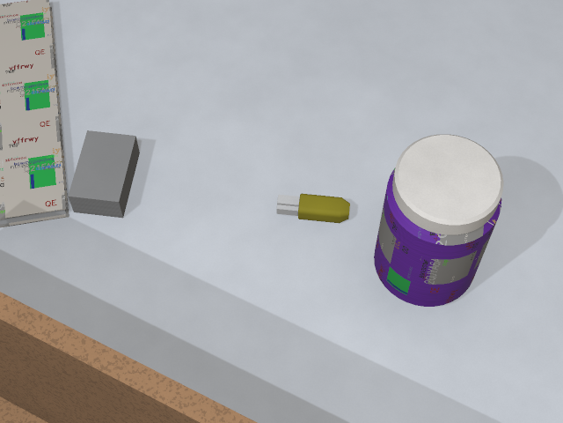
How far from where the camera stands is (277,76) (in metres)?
0.695

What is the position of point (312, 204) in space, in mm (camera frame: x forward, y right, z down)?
(620, 21, -5)

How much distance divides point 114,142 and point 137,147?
19 millimetres

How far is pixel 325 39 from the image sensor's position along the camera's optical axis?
2.344ft

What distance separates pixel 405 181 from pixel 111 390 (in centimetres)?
20.6

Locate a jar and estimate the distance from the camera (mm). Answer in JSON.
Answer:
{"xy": [437, 218], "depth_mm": 506}

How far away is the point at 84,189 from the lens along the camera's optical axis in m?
0.617

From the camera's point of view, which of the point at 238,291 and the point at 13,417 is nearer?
the point at 13,417

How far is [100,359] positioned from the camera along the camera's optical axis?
0.396 m

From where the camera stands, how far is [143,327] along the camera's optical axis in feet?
1.929

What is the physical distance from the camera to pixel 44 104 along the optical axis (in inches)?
26.23

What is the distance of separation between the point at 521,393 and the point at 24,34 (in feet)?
1.460

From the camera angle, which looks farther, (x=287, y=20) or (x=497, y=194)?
(x=287, y=20)

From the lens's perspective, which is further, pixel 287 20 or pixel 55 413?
pixel 287 20

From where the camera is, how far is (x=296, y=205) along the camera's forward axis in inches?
24.51

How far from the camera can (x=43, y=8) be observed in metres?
0.715

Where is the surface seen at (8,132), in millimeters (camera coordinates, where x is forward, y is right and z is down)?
(653, -195, -56)

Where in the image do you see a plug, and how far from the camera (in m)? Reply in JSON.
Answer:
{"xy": [314, 207], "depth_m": 0.619}

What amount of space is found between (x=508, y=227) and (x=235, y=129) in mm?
206
